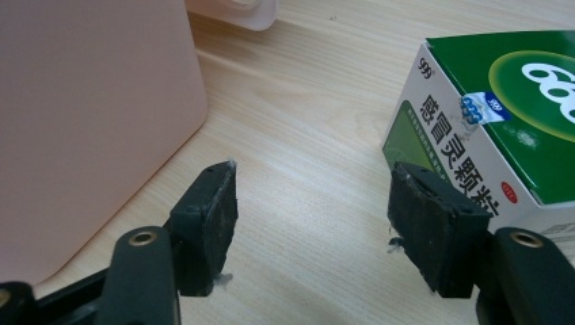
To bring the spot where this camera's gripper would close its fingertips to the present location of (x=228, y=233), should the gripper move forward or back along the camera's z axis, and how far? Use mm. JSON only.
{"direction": "back", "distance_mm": 22}

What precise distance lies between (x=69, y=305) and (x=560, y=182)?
0.433 ft

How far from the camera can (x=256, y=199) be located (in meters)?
0.168

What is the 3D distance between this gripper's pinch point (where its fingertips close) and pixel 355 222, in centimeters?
6.3

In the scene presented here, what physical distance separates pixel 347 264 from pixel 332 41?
7.78 inches

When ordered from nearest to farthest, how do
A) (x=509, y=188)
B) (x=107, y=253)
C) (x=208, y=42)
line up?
(x=509, y=188), (x=107, y=253), (x=208, y=42)

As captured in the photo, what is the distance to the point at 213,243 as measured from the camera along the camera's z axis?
2.99 inches

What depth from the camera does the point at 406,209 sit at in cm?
8.9

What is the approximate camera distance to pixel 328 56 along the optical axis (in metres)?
0.250

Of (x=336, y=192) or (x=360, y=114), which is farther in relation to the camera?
(x=360, y=114)

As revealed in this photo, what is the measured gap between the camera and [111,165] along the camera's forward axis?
0.144 metres

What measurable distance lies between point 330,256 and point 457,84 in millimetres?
97

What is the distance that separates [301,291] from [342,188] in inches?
2.46

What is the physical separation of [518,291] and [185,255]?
0.069 meters

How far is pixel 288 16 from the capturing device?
0.287m

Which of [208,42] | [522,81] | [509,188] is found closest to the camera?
[509,188]

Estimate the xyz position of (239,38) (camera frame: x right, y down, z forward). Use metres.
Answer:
(-0.043, -0.111, 0.264)

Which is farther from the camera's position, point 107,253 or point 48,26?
point 107,253

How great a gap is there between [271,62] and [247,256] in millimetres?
161

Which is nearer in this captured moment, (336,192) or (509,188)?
(509,188)

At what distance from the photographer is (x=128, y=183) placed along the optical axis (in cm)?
15.8

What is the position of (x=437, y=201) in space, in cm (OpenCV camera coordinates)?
(3.8, 1.0, 7.4)

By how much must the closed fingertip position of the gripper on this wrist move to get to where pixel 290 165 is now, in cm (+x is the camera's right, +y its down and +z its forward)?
(-0.6, -0.4, 7.0)

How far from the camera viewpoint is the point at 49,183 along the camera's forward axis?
0.390ft

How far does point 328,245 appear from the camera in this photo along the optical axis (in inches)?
6.03

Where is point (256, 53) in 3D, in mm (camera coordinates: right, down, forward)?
(-26, -93, 251)

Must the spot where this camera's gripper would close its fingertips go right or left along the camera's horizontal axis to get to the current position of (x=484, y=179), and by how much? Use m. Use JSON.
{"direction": "right", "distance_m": 0.061}
